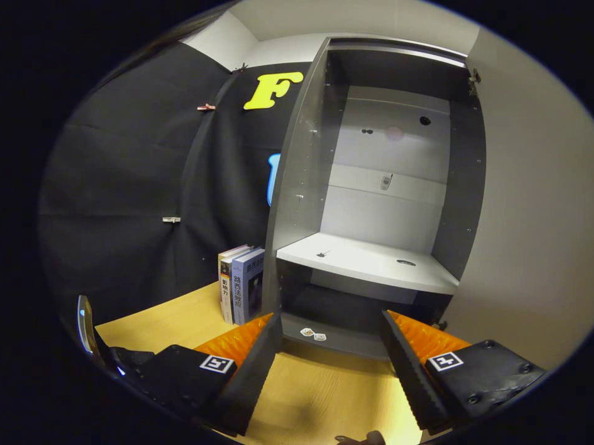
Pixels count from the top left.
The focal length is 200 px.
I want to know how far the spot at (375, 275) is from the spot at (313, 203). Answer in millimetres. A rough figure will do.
249 mm
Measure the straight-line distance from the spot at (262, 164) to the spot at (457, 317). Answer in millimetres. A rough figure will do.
847 mm
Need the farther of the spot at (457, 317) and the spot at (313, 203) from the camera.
The spot at (313, 203)
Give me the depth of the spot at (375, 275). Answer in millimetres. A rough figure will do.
286 mm
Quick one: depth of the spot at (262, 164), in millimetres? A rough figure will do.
799 mm
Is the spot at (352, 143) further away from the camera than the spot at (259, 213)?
No
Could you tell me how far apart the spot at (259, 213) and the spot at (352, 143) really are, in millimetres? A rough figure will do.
478 mm
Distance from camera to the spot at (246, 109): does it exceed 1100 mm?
No
